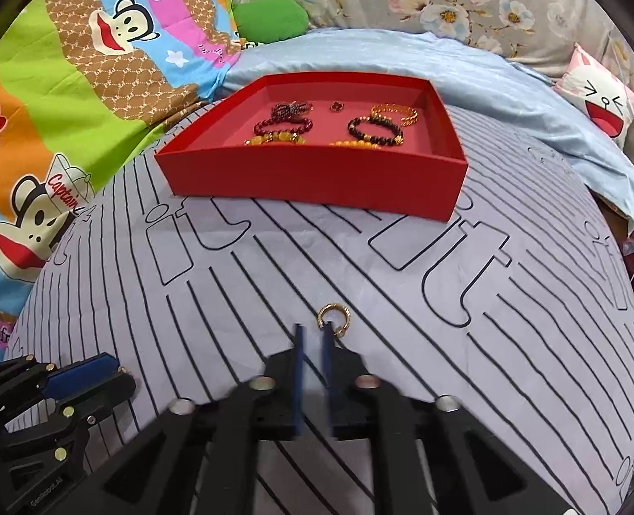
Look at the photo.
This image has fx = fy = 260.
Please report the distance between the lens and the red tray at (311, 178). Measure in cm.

Around 17.0 cm

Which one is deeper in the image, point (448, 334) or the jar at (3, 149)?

No jar in view, so I can't say.

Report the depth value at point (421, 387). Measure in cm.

Around 10.9 cm

